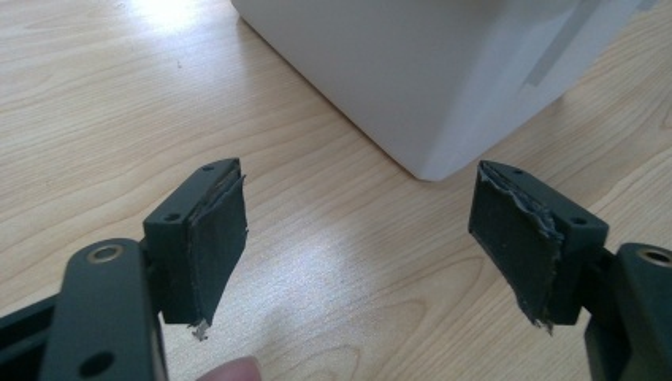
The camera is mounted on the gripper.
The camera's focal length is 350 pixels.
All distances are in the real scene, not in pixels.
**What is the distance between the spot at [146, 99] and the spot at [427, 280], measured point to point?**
19.6 centimetres

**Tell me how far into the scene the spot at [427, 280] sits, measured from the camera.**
16.9 centimetres

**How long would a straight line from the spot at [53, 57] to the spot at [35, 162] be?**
8.8 centimetres

